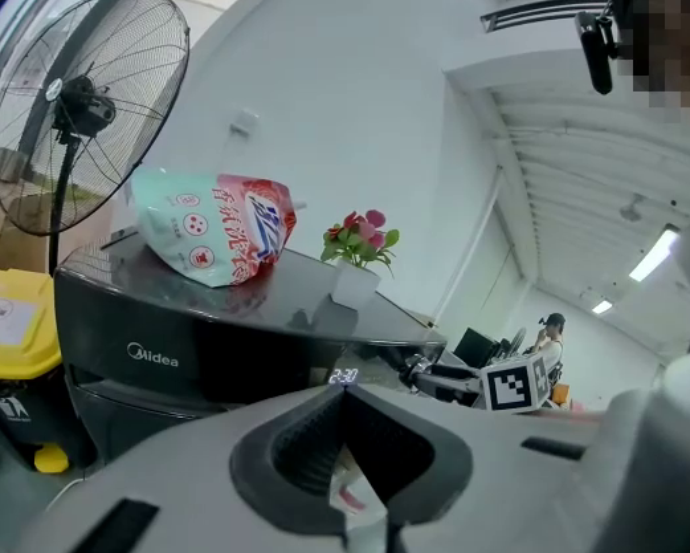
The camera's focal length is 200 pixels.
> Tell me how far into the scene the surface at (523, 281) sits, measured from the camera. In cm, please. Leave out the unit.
401.7
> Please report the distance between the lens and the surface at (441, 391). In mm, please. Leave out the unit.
258
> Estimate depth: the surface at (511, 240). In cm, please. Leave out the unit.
278.8
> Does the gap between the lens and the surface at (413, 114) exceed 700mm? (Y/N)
Y
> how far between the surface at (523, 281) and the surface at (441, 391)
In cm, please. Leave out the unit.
569.3
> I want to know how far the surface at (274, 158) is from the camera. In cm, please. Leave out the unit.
77.1
